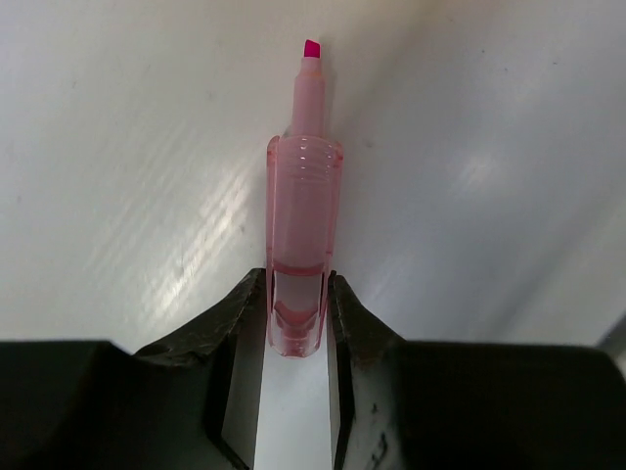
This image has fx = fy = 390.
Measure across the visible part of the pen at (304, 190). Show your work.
Real size ≈ 11.8 cm
Edge pixels: (302, 357), (306, 41)
Apparent size = √((306 - 302)² + (357 - 41)²) = 316 px
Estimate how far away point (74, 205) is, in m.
0.153
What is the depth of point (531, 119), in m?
0.149
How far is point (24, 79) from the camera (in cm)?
14.2
